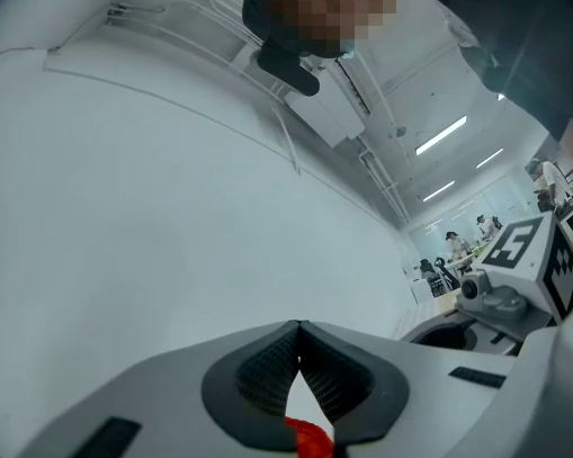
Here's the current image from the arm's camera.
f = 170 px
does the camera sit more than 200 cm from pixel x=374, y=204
yes
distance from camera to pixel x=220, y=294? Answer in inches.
about 16.7 in
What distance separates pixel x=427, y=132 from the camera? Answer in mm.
about 2582 mm
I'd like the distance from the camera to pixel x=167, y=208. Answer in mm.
about 441 mm
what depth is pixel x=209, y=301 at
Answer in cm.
about 39.7 cm
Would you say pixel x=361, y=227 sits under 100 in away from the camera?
yes
